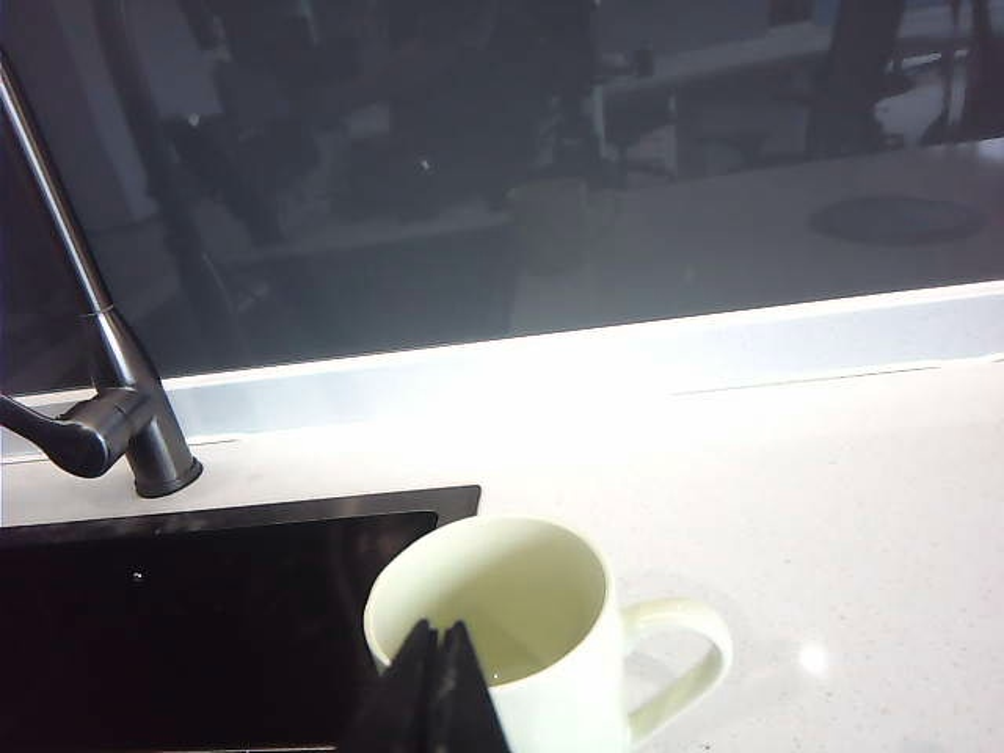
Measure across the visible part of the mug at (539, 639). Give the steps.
Physical size ≈ 11.9 cm
Edge pixels: (395, 558), (674, 715)
Size in the image = √((674 − 395)² + (715 − 558)²) = 320 px
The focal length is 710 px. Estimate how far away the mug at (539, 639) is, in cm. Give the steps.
Distance from the camera = focal length × physical size / size in the image = 710 × 11.9 / 320 = 26.4 cm
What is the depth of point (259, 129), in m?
0.503
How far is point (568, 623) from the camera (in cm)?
28.0
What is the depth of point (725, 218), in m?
0.511
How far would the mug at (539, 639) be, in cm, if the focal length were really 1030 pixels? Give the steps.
Distance from the camera = focal length × physical size / size in the image = 1030 × 11.9 / 320 = 38.3 cm
